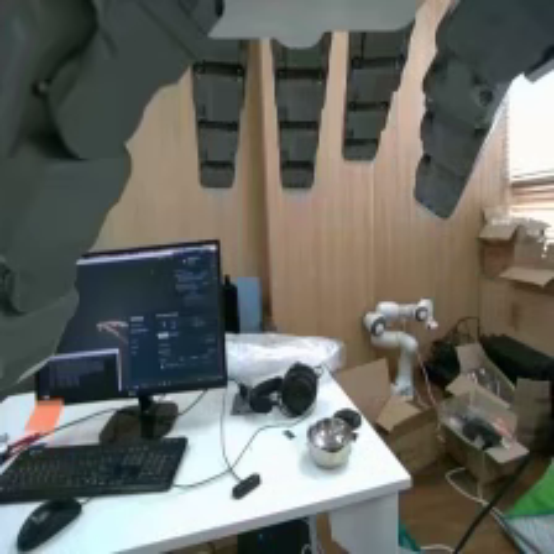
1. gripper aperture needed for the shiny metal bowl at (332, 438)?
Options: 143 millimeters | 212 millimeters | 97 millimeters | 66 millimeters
97 millimeters
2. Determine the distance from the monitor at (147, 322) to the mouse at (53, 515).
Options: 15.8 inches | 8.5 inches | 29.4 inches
15.8 inches
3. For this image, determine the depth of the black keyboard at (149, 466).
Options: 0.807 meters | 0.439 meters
0.807 meters
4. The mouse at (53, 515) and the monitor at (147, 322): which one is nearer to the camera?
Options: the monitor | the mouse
the mouse
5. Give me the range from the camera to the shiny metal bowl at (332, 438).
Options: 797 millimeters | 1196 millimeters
797 millimeters
